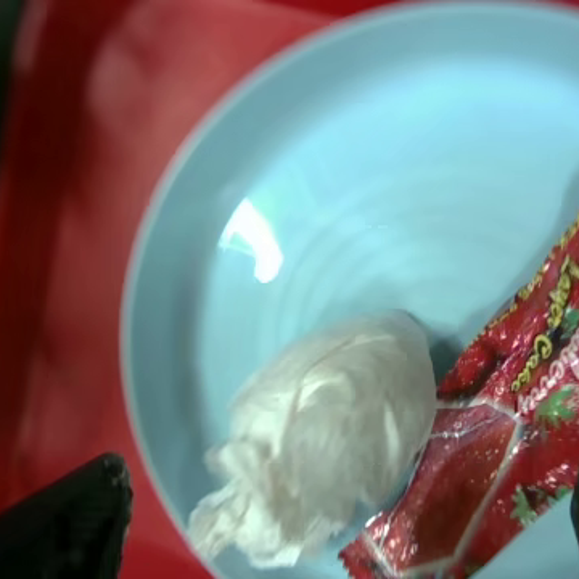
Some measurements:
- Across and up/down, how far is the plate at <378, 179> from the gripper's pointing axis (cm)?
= right 0.8, up 3.7
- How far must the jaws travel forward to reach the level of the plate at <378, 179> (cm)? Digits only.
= 7.9
